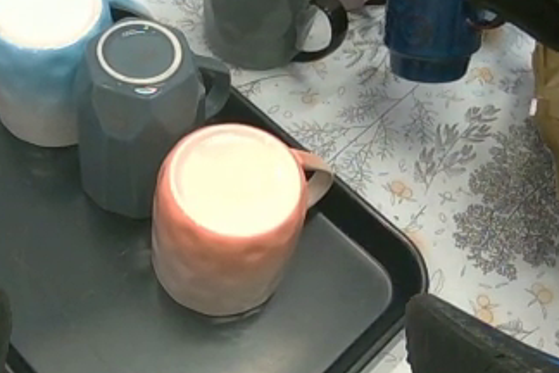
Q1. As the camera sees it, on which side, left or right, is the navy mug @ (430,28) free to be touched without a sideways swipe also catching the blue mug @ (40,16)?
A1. right

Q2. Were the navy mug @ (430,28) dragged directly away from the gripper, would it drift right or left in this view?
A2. right

